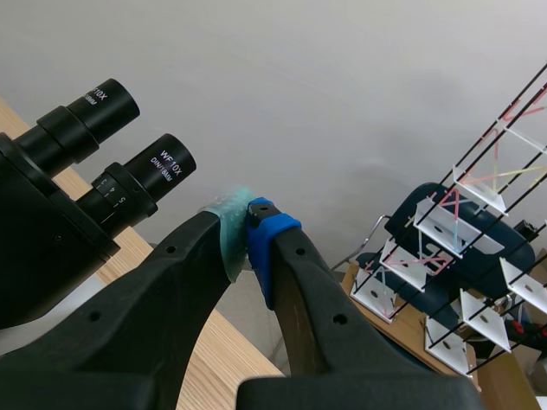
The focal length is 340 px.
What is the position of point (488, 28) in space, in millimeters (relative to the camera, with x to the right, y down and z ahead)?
(598, -492, 917)

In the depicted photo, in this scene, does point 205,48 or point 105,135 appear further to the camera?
point 205,48

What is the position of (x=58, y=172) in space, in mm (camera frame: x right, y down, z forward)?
(-131, -20, 206)

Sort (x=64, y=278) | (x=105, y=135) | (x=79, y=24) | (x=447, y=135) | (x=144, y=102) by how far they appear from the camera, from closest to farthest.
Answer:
(x=64, y=278)
(x=105, y=135)
(x=79, y=24)
(x=144, y=102)
(x=447, y=135)

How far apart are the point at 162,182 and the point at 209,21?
78.5 cm

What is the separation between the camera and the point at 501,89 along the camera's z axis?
1051 mm

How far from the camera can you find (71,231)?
0.172 meters

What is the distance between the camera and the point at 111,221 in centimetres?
18.9

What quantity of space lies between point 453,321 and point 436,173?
21.06 inches

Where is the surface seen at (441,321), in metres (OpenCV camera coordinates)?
(0.584, 0.404, 1.159)

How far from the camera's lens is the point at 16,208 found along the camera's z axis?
0.160 m

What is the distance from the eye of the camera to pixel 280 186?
1.233 metres

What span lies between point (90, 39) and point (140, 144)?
318mm

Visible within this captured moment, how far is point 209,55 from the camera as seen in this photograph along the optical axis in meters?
0.896

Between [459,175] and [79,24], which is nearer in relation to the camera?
[79,24]

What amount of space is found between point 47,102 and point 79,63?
16.1cm

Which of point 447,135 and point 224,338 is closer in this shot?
point 224,338

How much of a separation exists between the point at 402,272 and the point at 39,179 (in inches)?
39.39

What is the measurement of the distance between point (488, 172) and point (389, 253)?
523 millimetres

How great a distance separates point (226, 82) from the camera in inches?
37.47

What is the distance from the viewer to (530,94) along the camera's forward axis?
1017 mm

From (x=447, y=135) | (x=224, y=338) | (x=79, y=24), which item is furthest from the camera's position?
(x=447, y=135)

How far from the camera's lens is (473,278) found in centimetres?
111.0
